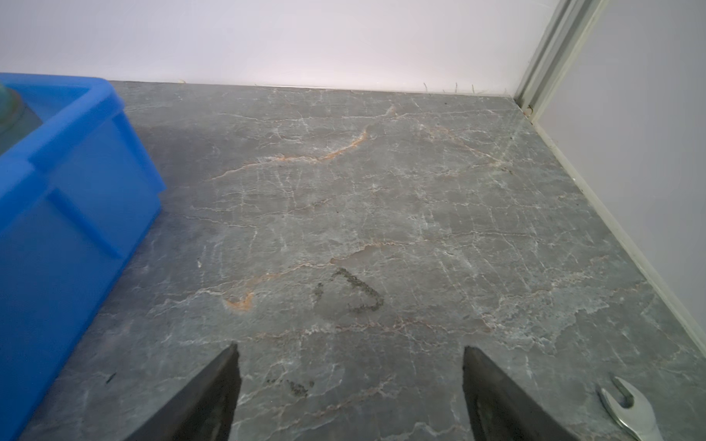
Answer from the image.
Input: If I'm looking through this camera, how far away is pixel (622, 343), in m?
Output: 0.177
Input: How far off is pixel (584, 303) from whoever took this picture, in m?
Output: 0.193
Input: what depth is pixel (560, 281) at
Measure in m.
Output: 0.203
